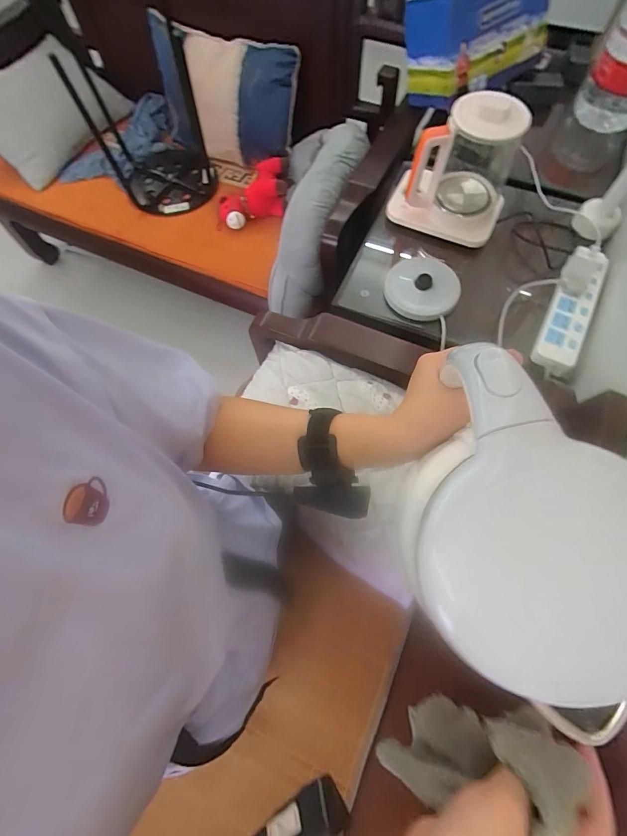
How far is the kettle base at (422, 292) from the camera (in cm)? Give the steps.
Opposite edges: (383, 288), (461, 288)
True size: about 16.4 cm
Apparent size = 461 - 383 = 78 px
Focal length: about 380 px
Distance from the camera = focal length * true size / apparent size = 380 * 16.4 / 78 = 79.9 cm
